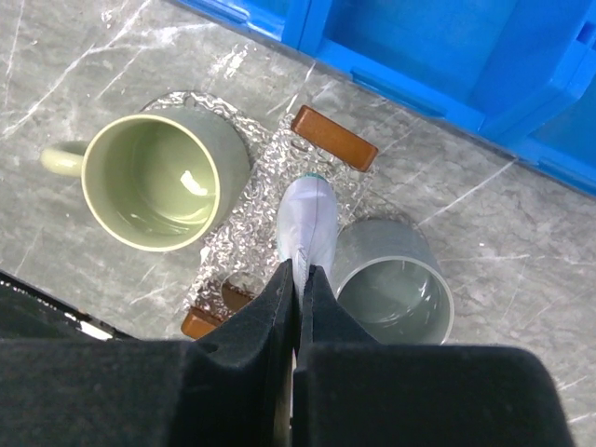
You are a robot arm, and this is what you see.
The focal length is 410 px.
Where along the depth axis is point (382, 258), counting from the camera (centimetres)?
Its depth is about 27.4cm.
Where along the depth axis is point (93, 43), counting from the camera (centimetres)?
Its depth is about 33.1cm.
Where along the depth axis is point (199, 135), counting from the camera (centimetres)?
Its depth is about 26.1cm.
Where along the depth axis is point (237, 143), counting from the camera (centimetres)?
Its depth is about 31.7cm.
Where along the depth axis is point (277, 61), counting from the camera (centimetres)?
Its depth is about 32.9cm.
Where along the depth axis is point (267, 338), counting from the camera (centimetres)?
Its depth is about 8.0cm.
